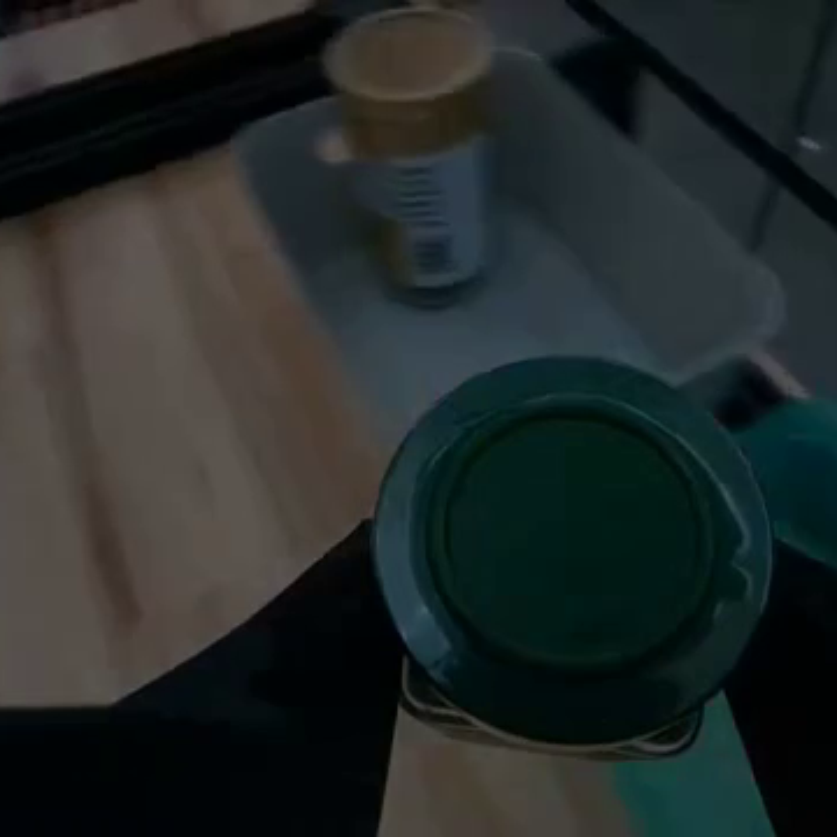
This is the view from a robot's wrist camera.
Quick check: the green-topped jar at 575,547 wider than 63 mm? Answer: Nope.
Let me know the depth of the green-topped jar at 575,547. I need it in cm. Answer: 8.3
